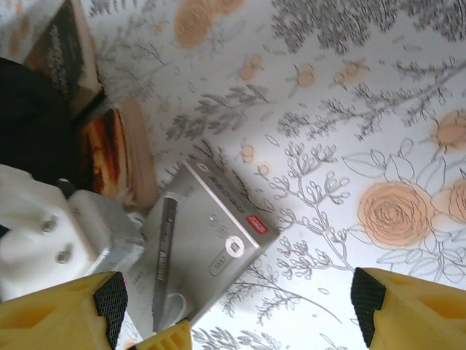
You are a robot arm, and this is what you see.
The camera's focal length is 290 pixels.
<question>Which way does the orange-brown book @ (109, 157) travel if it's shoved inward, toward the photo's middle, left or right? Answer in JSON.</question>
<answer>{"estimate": "right"}</answer>
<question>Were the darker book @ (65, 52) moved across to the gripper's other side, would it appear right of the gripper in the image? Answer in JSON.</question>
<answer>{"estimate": "yes"}</answer>
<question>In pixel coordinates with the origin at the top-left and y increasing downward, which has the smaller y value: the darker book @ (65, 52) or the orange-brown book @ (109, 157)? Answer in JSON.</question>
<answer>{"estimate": "the darker book"}</answer>
